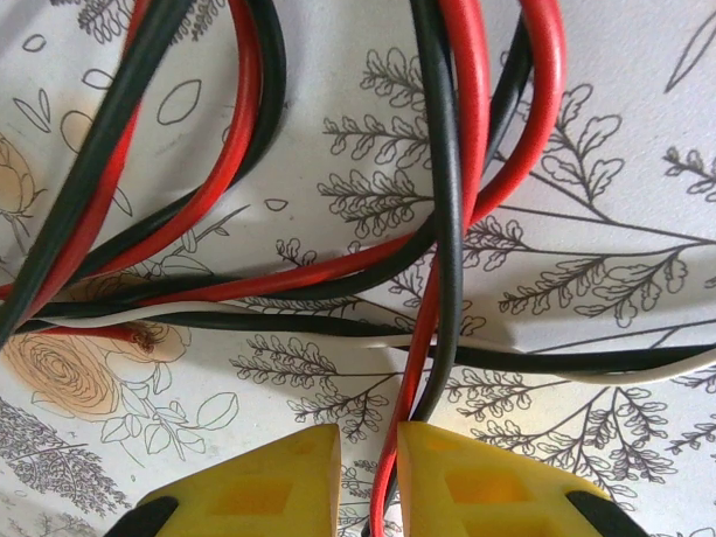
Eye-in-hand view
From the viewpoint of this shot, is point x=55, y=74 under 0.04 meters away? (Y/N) N.
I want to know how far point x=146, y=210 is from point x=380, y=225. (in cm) Roughly 4.6 centimeters.
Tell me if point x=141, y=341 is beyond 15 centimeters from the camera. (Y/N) N.
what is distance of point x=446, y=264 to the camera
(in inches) 2.5 inches from the camera.
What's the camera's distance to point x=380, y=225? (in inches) Roughly 2.9 inches.
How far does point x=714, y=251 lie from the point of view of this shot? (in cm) Looks like 6.0 centimeters.
